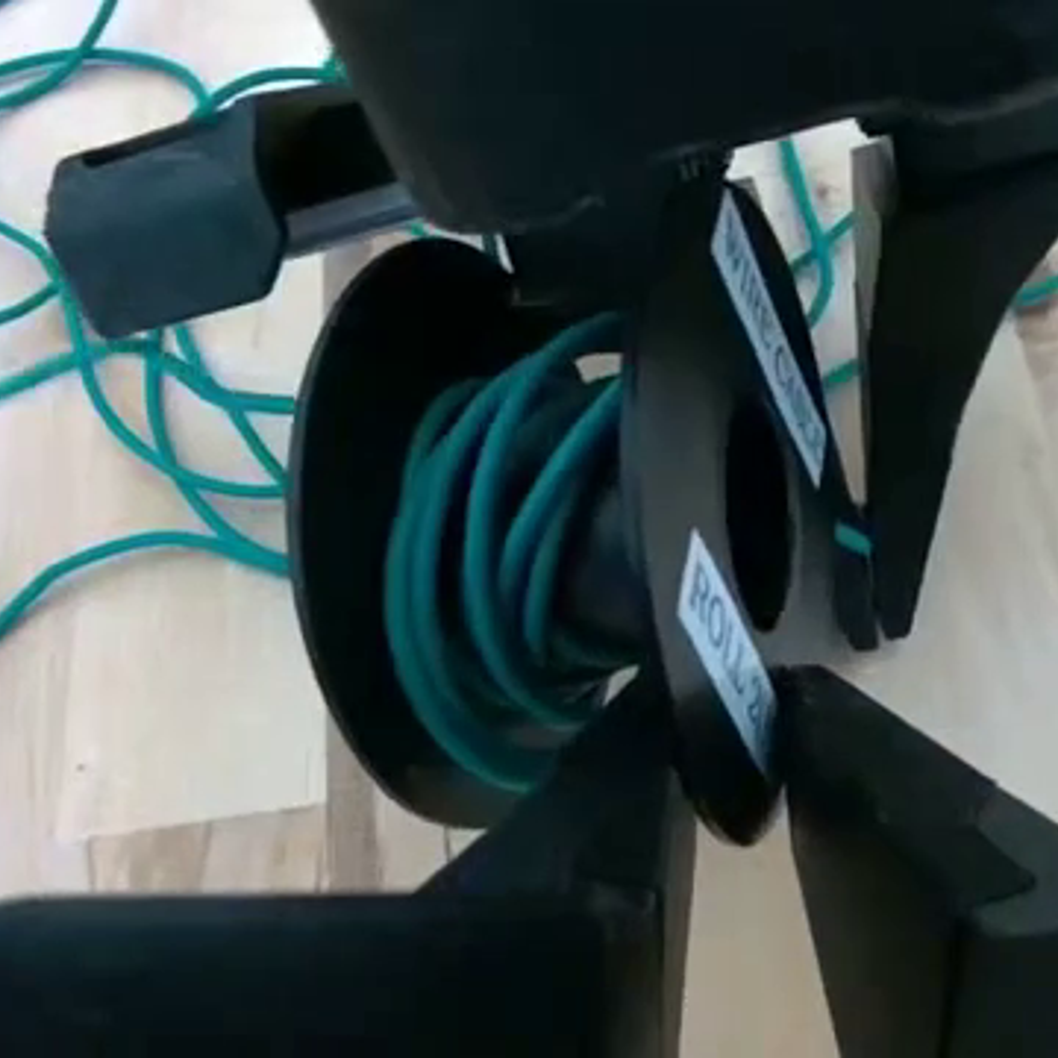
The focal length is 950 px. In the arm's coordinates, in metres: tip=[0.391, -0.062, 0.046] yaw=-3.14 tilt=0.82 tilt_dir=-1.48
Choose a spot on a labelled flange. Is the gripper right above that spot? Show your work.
Labelled flange: pixel (718, 692)
Spot straight below the gripper: (743, 695)
Error right in the image ≈ -0.002 m
Error up in the image ≈ -0.006 m
Image right, in the arm's axes = (cos(yaw), sin(yaw)) = (cos(-3.14), sin(-3.14)) = (-1.000, -0.002)
Image up, in the arm's axes = (-sin(yaw), cos(yaw)) = (0.002, -1.000)
Move = error right * image right + error up * image up = -0.002 * (-1.000, -0.002) + (-0.006) * (0.002, -1.000) = (0.002, 0.006) m
Goal = tip + move = (0.391, -0.062) + (0.002, 0.006) = (0.393, -0.056) m
Distance to move = sqrt(0.002^2 + 0.006^2) = 0.006 m
Lined up (within 0.02 m)? 0.006 < 0.02, so yes
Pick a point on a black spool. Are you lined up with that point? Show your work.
Black spool: pixel (686, 486)
Spot straight below the gripper: (743, 695)
Error right in the image ≈ -0.005 m
Error up in the image ≈ 0.012 m
Image right, in the arm's axes = (cos(yaw), sin(yaw)) = (cos(-3.14), sin(-3.14)) = (-1.000, -0.002)
Image up, in the arm's axes = (-sin(yaw), cos(yaw)) = (0.002, -1.000)
Move = error right * image right + error up * image up = -0.005 * (-1.000, -0.002) + 0.012 * (0.002, -1.000) = (0.005, -0.012) m
Goal = tip + move = (0.391, -0.062) + (0.005, -0.012) = (0.396, -0.074) m
Distance to move = sqrt(0.005^2 + (-0.012)^2) = 0.013 m
Lined up (within 0.02 m)? 0.013 < 0.02, so yes
